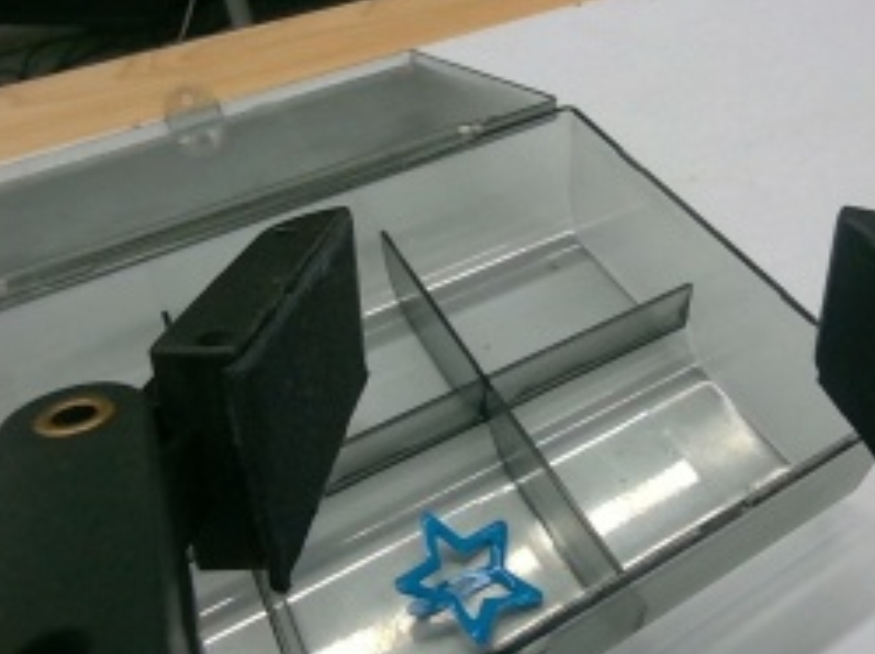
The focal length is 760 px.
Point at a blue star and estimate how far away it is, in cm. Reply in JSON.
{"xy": [442, 596], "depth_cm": 15.7}
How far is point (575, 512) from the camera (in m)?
0.15
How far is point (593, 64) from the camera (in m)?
0.33
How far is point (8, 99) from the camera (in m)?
0.34
